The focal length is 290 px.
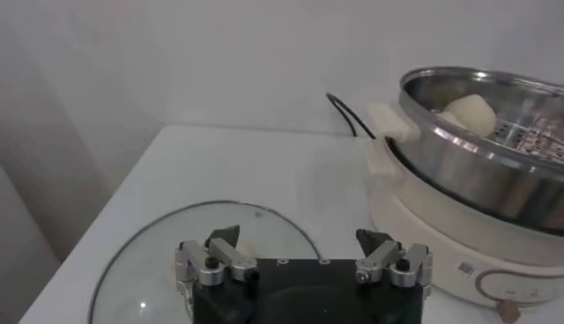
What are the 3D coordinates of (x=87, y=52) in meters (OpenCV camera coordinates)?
(-0.399, -0.226, 0.585)

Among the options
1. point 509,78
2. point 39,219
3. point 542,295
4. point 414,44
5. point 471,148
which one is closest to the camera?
point 471,148

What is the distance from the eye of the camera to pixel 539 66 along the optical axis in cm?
60.2

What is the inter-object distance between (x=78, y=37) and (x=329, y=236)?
2.001 feet

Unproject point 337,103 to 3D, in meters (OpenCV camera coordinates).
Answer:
(0.122, -0.134, 0.651)

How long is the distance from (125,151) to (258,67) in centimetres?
39.9

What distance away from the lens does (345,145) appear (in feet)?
2.191

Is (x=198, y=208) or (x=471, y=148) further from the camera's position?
(x=198, y=208)

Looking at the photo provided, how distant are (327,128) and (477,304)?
1.445ft

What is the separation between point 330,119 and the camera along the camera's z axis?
0.677 meters

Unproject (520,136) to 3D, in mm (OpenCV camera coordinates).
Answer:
(376, -43, 455)

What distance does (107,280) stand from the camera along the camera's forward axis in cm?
35.6

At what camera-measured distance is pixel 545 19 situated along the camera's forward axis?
1.804 feet

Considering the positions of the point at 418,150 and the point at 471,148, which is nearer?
the point at 471,148

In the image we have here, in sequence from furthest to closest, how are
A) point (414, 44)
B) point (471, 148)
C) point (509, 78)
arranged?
1. point (414, 44)
2. point (509, 78)
3. point (471, 148)

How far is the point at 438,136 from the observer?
312 mm

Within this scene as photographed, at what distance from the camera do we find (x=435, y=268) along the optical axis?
37.0 centimetres

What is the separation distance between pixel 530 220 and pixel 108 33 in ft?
2.367

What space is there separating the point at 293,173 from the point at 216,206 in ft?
0.559

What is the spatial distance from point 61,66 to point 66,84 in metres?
0.038

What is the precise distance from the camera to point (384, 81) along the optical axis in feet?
2.047

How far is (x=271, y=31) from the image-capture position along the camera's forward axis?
0.567 metres

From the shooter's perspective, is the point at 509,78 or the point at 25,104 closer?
the point at 509,78
